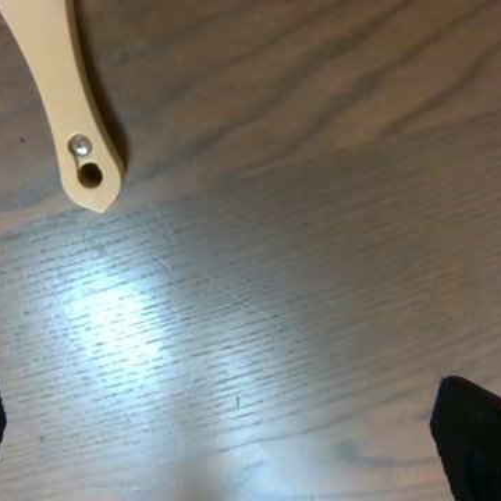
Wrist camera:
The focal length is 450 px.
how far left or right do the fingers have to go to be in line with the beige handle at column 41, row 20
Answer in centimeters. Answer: 6.3 centimeters to the left
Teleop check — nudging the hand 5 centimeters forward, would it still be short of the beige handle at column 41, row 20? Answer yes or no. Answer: Yes
